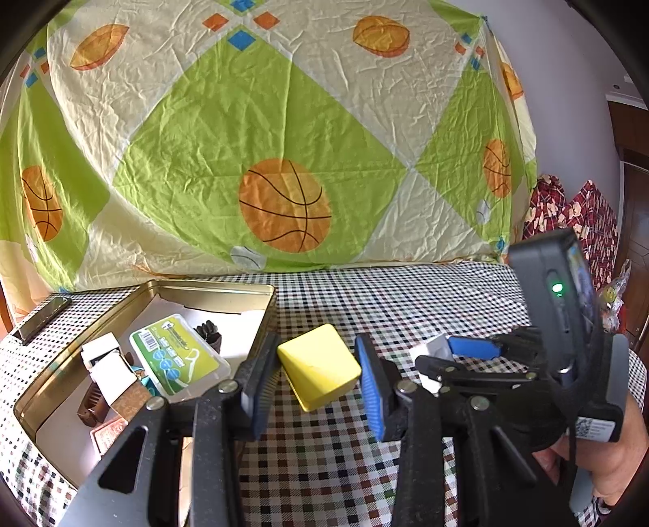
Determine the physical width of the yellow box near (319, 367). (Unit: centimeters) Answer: It measures about 2.9 cm.
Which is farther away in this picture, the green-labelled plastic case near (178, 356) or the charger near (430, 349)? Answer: It's the charger.
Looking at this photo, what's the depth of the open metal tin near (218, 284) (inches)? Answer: About 11.8 in from the camera.
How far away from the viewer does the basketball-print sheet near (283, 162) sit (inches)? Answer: I'd estimate 14.2 in.
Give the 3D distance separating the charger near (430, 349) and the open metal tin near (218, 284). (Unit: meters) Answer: Roughly 0.253 m in a straight line.
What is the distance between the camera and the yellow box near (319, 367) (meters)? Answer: The depth is 0.098 m.
